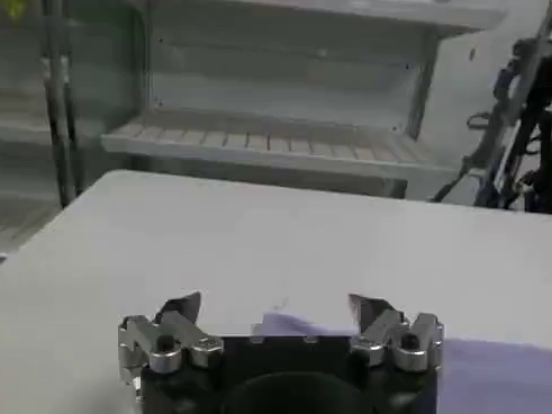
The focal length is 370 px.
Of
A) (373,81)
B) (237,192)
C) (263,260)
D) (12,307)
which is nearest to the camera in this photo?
(12,307)

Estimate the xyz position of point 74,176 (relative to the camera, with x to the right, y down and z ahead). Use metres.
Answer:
(-0.470, -0.072, 0.837)

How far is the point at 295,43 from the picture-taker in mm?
1171

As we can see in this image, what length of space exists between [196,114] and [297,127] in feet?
1.101

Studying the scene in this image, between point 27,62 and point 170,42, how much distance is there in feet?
1.599

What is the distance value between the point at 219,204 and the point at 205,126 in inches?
26.08

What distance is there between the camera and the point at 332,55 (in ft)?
3.902

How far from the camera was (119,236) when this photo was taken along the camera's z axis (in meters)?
0.387

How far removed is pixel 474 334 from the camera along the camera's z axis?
1.052 ft

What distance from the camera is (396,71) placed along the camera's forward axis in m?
1.216

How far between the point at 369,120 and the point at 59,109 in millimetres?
934

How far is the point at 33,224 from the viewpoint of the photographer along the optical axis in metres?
1.157

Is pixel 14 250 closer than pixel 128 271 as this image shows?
No

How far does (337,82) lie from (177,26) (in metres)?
0.538

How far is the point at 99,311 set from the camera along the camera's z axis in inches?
11.24

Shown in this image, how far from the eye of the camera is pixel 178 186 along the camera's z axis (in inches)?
20.68

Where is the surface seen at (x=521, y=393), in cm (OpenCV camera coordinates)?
(17.3, 13.2, 26.9)

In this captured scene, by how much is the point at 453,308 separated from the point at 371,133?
0.951 metres

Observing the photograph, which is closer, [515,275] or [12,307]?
[12,307]

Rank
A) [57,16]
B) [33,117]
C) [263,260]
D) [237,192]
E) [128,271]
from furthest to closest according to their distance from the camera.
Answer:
[33,117], [57,16], [237,192], [263,260], [128,271]

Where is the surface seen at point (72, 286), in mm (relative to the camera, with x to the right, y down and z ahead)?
(-176, 68, 308)

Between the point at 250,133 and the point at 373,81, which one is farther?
the point at 373,81

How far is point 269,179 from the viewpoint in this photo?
1.291 m
